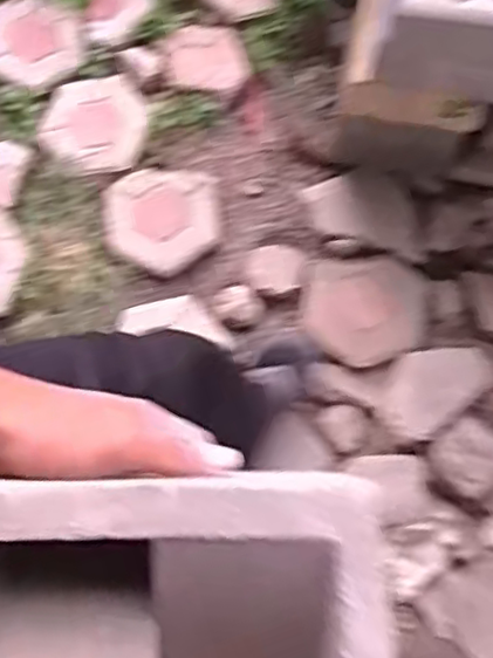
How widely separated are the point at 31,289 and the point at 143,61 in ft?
1.64

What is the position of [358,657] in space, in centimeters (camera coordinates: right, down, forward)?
(4.3, 12.7, 33.1)

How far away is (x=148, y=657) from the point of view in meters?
0.35

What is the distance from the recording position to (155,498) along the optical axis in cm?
33.5

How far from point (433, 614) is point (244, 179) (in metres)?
0.79

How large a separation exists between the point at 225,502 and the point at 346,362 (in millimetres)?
978

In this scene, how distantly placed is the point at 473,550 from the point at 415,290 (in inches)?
16.90

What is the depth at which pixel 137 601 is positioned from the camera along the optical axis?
0.36m

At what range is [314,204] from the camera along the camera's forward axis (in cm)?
133.9

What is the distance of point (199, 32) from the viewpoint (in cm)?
138.8

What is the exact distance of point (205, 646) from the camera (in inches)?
14.75

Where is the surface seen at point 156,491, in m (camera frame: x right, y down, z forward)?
(-0.041, 0.068, 0.336)

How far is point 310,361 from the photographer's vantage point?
1.28 m

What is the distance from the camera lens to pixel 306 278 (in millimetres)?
1313

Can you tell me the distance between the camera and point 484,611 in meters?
1.31

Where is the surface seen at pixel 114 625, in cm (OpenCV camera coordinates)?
(-6.1, 12.9, 35.5)

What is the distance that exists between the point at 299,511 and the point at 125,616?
95mm
